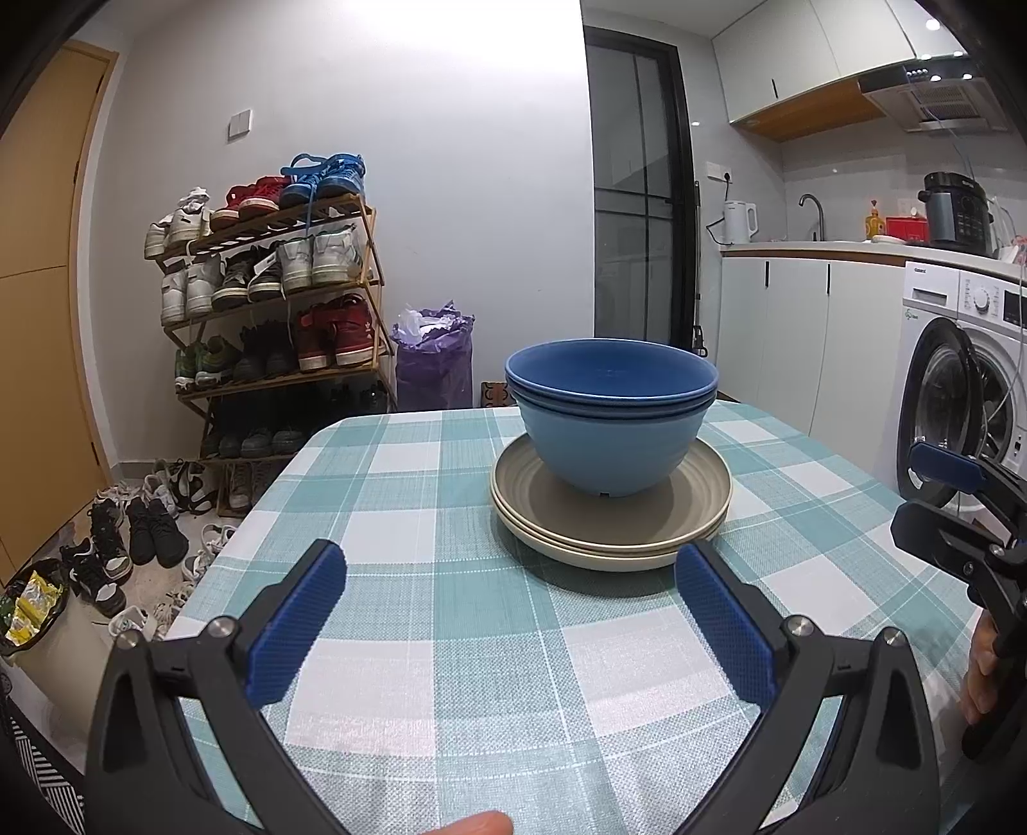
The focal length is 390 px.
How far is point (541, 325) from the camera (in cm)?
119.4
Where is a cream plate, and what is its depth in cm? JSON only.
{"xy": [647, 523], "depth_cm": 28.0}
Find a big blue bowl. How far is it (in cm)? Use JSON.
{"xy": [601, 456], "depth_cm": 25.5}
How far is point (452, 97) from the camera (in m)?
0.905
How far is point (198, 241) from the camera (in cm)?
71.9
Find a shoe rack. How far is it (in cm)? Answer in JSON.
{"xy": [351, 207], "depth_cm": 85.2}
